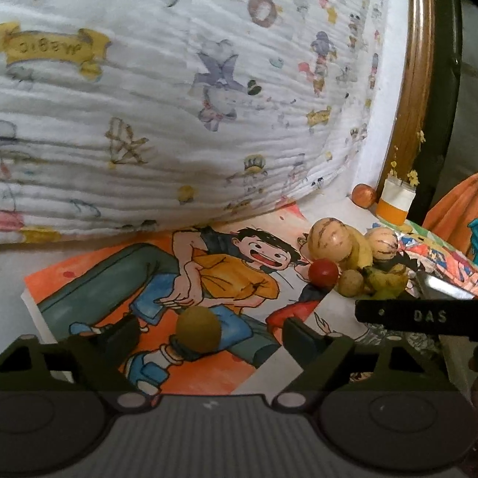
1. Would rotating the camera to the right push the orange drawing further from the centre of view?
Yes.
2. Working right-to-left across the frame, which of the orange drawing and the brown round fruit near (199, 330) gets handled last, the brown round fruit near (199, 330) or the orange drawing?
The orange drawing.
